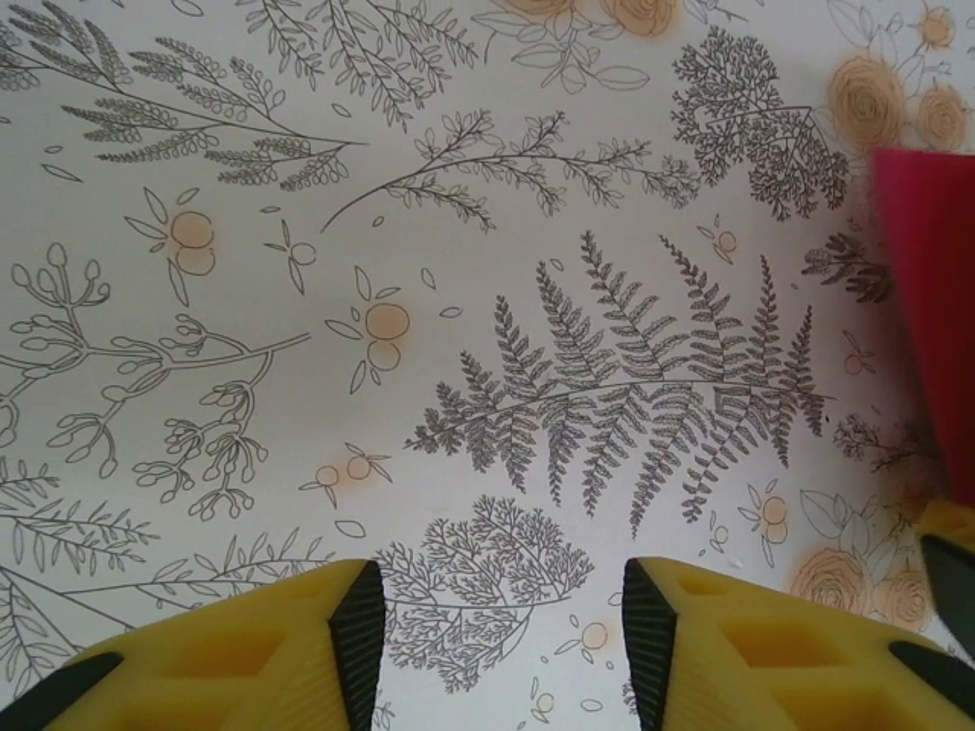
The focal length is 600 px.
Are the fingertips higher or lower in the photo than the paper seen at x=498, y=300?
lower
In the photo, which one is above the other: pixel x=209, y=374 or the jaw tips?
pixel x=209, y=374
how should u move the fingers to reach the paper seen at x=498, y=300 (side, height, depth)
0.0 centimeters left / 0.9 centimeters up / 10.8 centimeters forward
